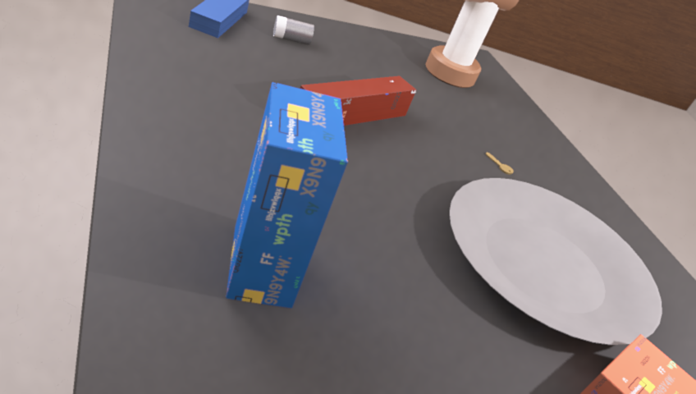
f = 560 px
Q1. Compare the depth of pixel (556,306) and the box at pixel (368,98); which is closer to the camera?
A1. pixel (556,306)

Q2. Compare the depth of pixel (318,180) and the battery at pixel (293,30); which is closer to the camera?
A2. pixel (318,180)

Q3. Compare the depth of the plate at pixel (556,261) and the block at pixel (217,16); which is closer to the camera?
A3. the plate

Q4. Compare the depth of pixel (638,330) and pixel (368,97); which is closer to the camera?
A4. pixel (638,330)

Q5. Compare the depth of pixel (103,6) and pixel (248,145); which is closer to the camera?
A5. pixel (248,145)

